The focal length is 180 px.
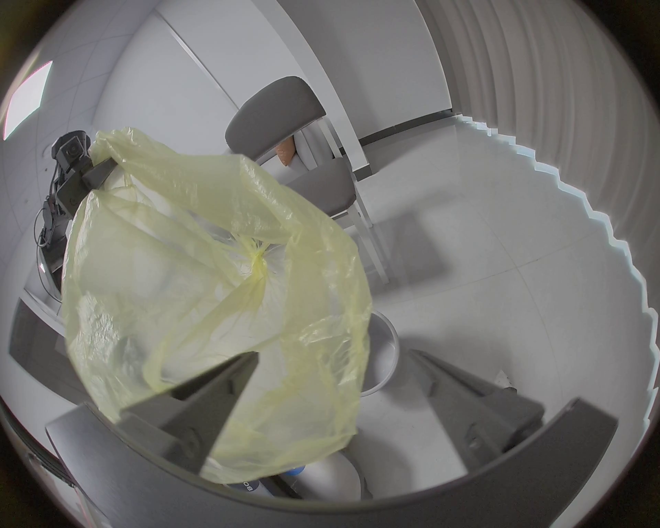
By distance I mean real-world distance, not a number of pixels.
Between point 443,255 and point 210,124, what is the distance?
2.453 meters

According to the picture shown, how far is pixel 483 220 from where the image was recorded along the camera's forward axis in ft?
2.098

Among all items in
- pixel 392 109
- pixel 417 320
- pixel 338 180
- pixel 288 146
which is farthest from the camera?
pixel 392 109

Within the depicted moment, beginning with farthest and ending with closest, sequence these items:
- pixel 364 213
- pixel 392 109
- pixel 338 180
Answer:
pixel 392 109, pixel 364 213, pixel 338 180

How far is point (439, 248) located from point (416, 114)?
5.421 ft

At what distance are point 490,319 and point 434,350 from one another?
0.218m

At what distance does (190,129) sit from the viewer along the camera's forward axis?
1397 mm

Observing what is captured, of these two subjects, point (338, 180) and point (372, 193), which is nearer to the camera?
point (338, 180)

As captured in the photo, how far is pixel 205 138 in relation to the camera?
4.960ft

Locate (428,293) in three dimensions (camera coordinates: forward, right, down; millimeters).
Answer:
(615, 374, 109)

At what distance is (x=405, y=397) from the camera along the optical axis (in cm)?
46.1

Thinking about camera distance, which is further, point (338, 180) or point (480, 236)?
point (480, 236)

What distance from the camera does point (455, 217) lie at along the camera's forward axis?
725 millimetres

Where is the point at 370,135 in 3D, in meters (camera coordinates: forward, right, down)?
(1.596, 0.427, -1.350)

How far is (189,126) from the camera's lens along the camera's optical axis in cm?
136.8

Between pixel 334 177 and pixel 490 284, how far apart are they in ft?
2.166

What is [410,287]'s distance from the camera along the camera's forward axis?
0.666m

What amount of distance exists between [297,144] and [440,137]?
1.205m

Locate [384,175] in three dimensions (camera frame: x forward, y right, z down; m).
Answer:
(1.184, 0.398, -0.646)

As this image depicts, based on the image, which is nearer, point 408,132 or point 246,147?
point 246,147

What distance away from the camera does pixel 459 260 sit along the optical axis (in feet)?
2.016

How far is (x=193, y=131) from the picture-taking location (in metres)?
1.424

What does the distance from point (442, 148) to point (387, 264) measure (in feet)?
3.635
